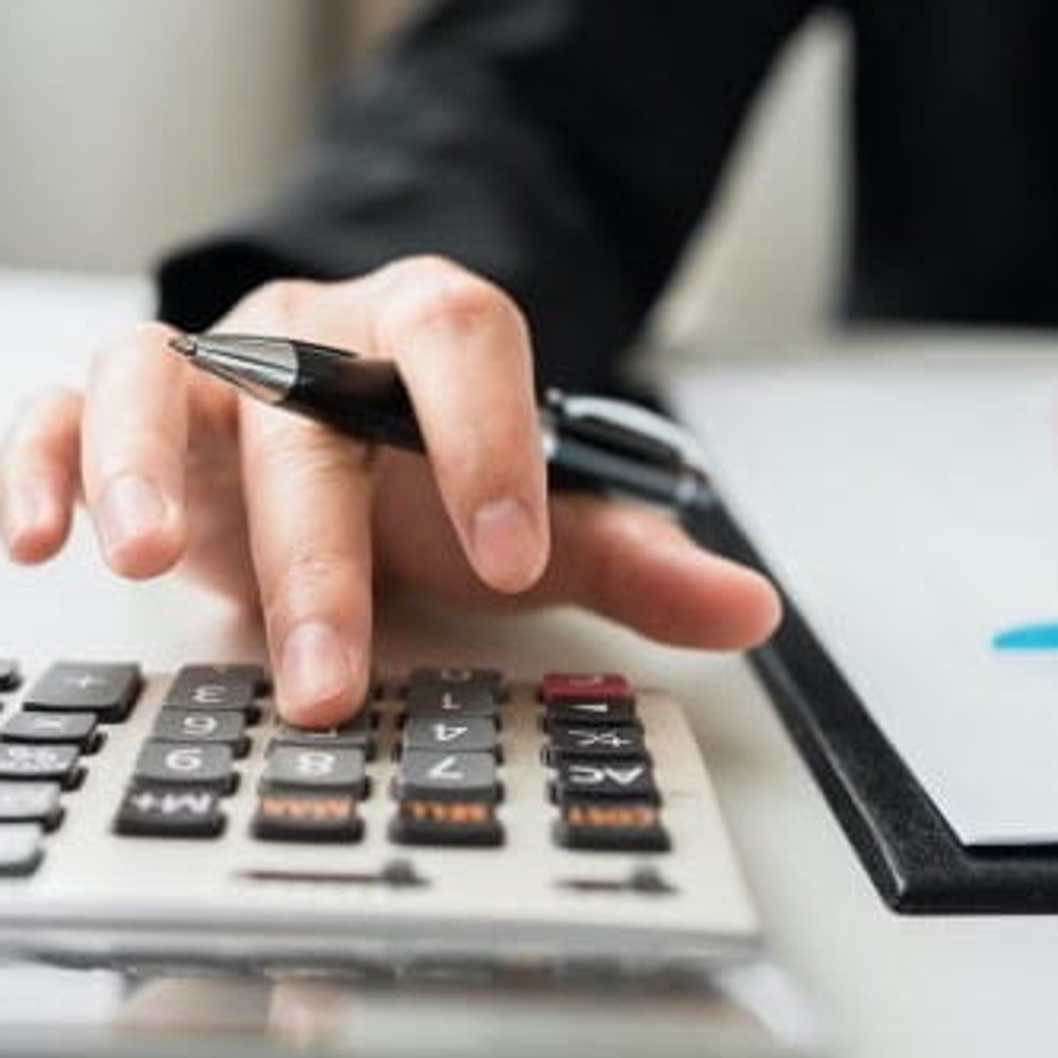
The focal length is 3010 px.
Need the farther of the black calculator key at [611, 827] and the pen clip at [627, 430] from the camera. the pen clip
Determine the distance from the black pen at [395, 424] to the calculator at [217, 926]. roughly 11.7 cm
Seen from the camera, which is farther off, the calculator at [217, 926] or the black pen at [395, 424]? the black pen
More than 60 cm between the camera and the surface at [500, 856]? no
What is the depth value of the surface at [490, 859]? roughly 37.3 cm
